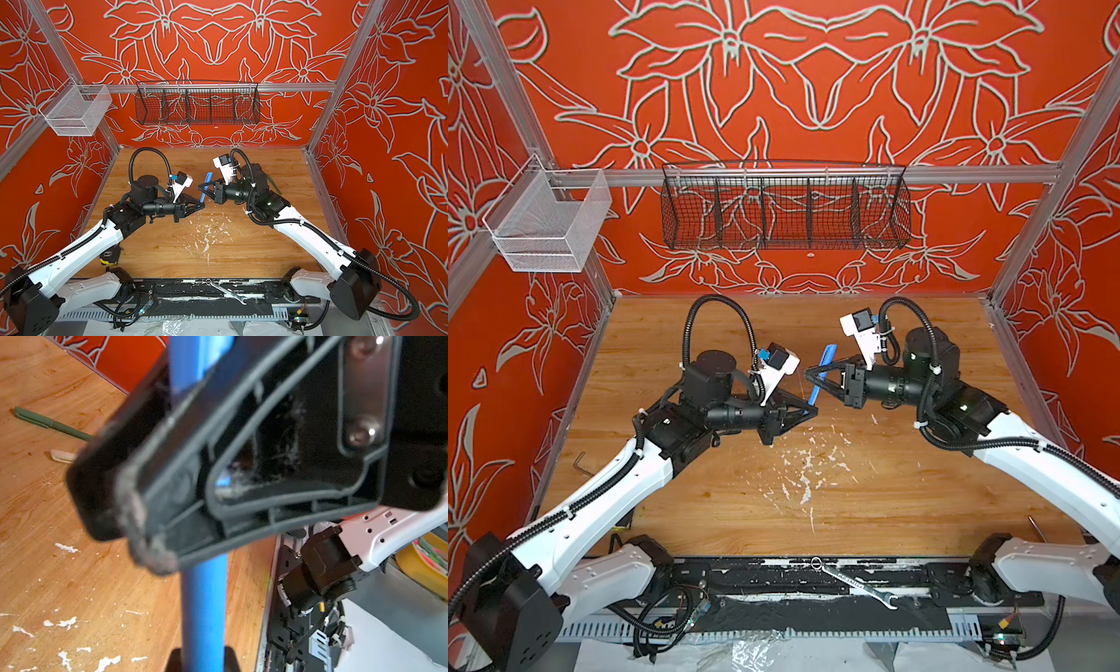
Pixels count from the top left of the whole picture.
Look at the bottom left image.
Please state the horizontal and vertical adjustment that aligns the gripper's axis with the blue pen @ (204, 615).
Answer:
Right: 0.0 inches, then up: 1.3 inches
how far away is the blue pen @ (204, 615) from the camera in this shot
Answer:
About 2.7 inches
